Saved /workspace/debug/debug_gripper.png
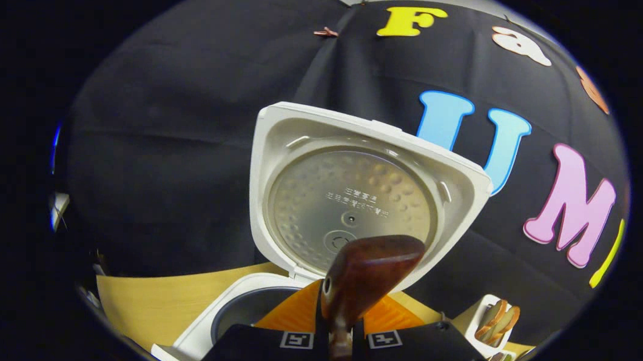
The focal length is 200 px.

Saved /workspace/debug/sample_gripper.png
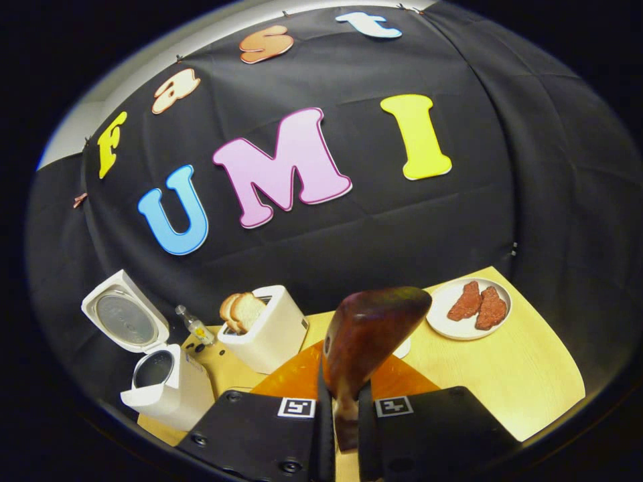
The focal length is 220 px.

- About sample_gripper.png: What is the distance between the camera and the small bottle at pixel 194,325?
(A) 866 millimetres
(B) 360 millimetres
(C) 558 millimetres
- C
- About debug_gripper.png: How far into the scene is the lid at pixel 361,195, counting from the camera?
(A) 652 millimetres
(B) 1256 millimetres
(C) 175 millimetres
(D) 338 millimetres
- C
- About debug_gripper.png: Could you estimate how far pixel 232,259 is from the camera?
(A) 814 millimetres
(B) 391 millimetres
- A
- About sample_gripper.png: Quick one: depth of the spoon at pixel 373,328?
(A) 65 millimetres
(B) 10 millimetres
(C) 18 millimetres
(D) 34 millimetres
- A
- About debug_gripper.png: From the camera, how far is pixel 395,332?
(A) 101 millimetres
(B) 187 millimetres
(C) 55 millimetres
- C
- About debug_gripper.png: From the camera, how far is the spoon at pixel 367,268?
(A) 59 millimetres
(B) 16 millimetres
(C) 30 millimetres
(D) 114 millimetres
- A
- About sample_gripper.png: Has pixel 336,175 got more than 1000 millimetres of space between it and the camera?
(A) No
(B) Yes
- A
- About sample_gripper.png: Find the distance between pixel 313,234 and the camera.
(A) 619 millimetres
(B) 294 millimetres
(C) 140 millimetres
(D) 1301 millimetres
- A
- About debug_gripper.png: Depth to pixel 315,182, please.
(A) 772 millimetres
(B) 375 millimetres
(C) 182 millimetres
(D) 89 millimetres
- C
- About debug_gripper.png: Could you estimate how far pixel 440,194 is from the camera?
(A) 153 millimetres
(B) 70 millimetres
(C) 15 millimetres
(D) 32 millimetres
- A
